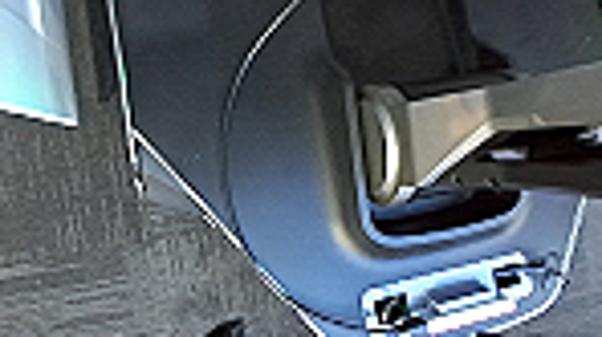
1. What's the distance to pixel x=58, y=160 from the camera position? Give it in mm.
597
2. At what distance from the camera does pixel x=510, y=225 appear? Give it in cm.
46
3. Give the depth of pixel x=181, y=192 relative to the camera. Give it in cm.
42
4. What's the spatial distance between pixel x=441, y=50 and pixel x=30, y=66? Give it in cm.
50
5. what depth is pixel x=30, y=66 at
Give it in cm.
40
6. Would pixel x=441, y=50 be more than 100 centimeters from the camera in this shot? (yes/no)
no
